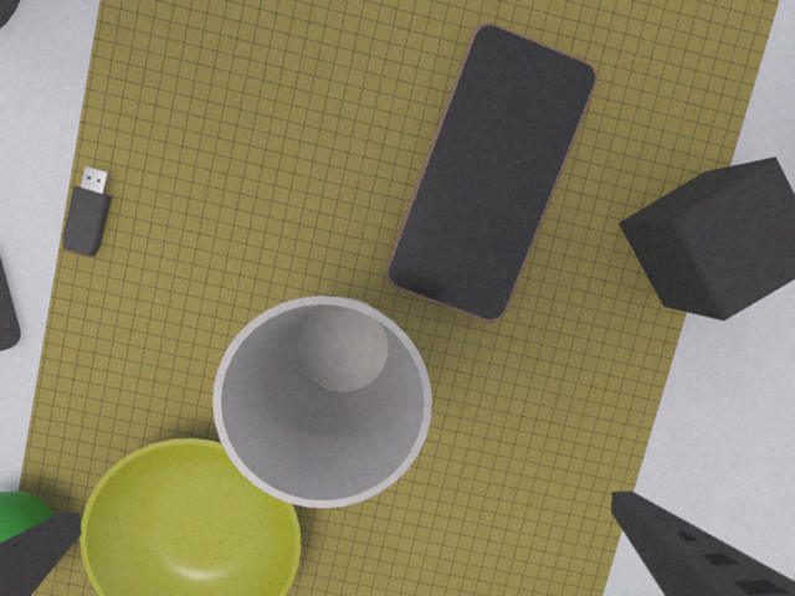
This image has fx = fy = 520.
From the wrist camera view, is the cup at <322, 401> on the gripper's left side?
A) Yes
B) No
A
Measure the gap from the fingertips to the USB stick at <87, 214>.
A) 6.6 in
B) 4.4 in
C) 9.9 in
C
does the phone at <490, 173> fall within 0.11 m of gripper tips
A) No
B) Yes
A
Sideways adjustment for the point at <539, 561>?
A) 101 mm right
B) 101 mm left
A
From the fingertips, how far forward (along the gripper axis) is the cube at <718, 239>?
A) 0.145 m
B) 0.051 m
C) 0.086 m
A
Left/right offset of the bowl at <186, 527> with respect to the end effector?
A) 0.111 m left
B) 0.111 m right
A
